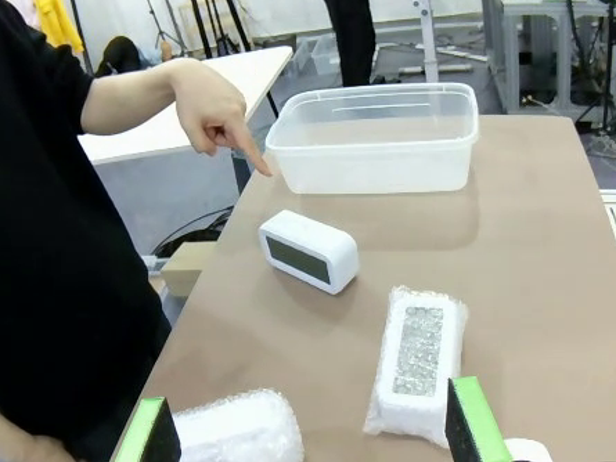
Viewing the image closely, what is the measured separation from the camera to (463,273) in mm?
626

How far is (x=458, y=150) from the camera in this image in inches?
27.17

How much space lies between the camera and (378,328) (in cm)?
58.5

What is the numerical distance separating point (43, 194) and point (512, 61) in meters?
2.243

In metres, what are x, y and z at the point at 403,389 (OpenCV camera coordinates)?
(0.091, 0.149, 0.453)

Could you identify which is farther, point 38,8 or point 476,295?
point 38,8

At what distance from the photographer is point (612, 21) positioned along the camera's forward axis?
177.1 cm

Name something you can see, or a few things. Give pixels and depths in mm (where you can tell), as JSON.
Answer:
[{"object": "bare white clock", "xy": [310, 249], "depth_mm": 614}, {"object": "speckled label", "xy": [415, 361], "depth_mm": 474}, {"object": "clear plastic tub", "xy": [374, 139]}]

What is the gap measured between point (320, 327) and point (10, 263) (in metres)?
0.384

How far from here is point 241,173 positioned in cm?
195.4

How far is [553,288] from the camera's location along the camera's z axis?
57.4 cm

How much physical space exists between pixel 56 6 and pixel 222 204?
2345 millimetres

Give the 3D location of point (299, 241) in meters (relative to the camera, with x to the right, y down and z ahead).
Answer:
(-0.010, 0.013, 0.627)

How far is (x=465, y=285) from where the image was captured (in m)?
0.609

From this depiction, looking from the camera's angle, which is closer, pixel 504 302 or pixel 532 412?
pixel 532 412

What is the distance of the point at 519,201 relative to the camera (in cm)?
71.4

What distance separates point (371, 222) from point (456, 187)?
14.5 centimetres

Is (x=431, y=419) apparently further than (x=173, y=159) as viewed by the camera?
No
